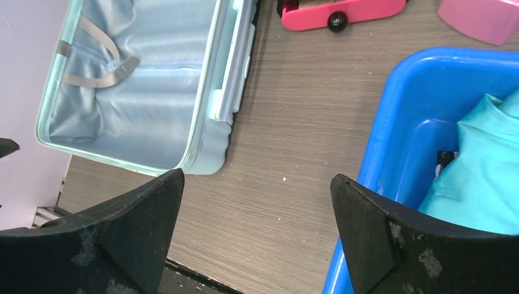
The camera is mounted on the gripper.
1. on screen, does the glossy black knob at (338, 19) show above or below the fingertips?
above
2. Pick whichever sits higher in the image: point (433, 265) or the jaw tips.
the jaw tips
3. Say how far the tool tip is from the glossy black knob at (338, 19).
333 millimetres
